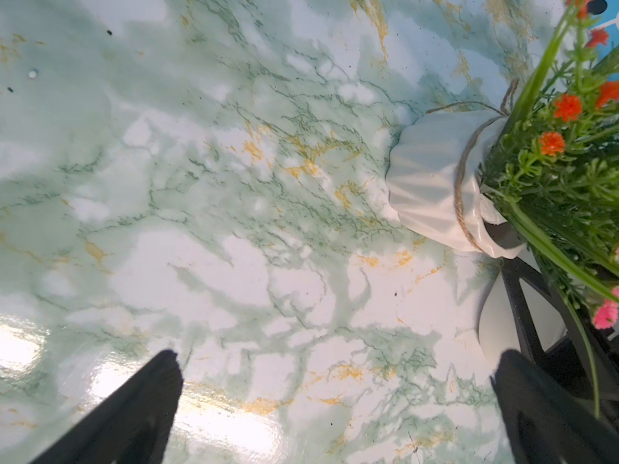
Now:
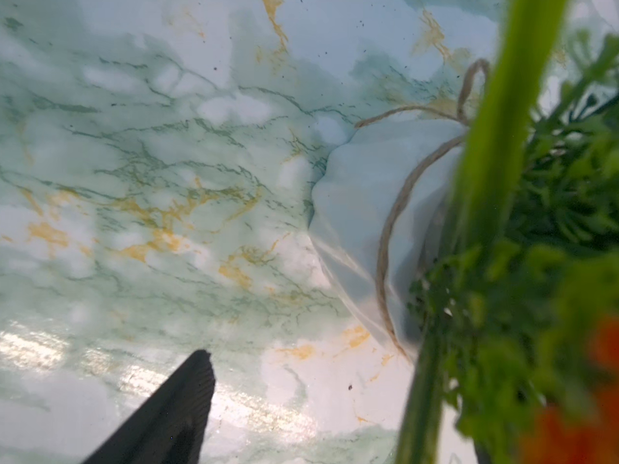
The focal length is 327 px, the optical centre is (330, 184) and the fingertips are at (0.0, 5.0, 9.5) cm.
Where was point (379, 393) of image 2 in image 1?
[412, 303]
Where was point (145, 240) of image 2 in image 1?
[300, 165]
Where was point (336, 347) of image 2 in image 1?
[391, 262]
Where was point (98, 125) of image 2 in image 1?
[288, 89]
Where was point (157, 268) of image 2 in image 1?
[303, 184]
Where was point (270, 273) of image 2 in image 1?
[361, 201]
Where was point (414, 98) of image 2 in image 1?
[449, 104]
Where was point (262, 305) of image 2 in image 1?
[354, 222]
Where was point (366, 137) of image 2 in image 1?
[430, 119]
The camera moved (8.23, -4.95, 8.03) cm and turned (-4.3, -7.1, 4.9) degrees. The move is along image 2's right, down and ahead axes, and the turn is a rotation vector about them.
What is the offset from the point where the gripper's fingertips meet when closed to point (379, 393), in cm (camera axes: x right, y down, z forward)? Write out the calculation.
Match in image 1: (412, 303)
Lens distortion: small
Without the rotation = (412, 303) rotated by (4.3, 7.1, -4.9) degrees = (463, 271)
Parallax in y = 271 - 393 = -122 px
Pixels from centre = 271 - 184 = 87 px
Depth = (focal length × move down - pixels from centre × move ahead) / parallax = (327 × (-4.95) - 87 × 8.03) / (-122) = (-1618.65 - 698.61) / (-122) = -2317.26 / (-122) = 19.0 cm
Right of the camera ≈ 2.8 cm
Down from the camera ≈ 11.4 cm
From the fingertips = (right, down, depth) - fingertips = (2.8, 11.4, 19.0) - (0.0, 5.0, 9.5) = (2.8, 6.4, 9.5) cm
Is that point where the fingertips would close? no
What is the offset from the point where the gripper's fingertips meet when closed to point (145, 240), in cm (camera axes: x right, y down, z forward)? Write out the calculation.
Match in image 1: (300, 165)
Lens distortion: small
Without the rotation = (300, 165) rotated by (4.3, 7.1, -4.9) degrees = (338, 141)
Parallax in x = 338 - 145 = 193 px
Pixels from centre = 338 - 330 = 8 px
Depth = (focal length × move right - pixels from centre × move ahead) / parallax = (327 × 8.23 - 8 × 8.03) / 193 = (2691.21 - 64.24) / 193 = 2626.97 / 193 = 13.6 cm
Right of the camera = (x - centre x) × depth / focal length = (145 - 330) × 13.6 / 327 = -7.7 cm
Down from the camera = (y - centre y) × depth / focal length = (240 - 184) × 13.6 / 327 = 2.3 cm
From the fingertips = (right, down, depth) - fingertips = (-7.7, 2.3, 13.6) - (0.0, 5.0, 9.5) = (-7.7, -2.7, 4.1) cm
Is that point where the fingertips would close? no
